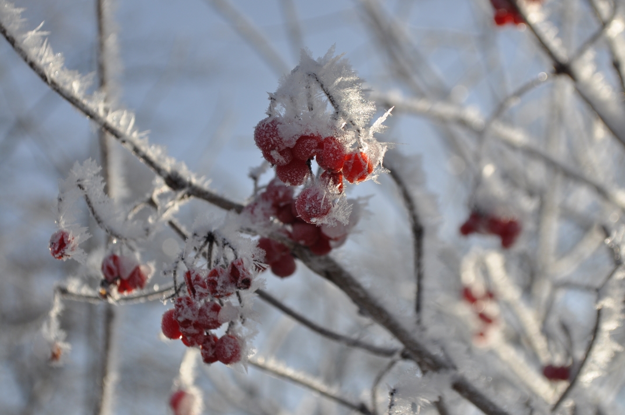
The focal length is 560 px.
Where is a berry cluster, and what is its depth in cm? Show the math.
Pixel: (301, 168)
Edge pixels: (253, 132), (358, 182)
Apparent size = √((358 - 253)² + (182 - 132)²) = 116 px
Physical size ≈ 2.8 cm
Depth = focal length × physical size / apparent size = 560 × 2.8 / 116 = 13.5 cm
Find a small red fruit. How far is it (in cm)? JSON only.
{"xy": [313, 204], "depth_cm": 13.2}
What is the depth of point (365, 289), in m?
0.18
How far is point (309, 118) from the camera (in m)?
0.14
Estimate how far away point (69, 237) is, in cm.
15.5
